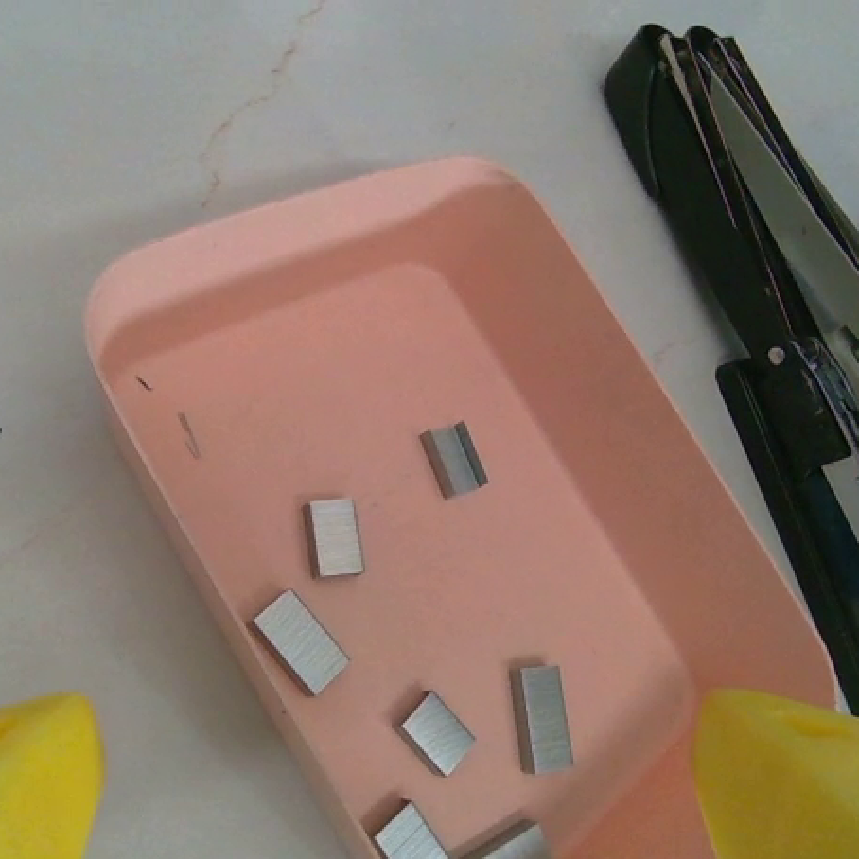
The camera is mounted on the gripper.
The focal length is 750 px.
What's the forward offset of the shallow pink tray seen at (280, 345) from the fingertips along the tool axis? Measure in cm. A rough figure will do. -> 13 centimetres.
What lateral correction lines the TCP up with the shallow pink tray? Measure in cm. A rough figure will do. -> 3 centimetres to the left.
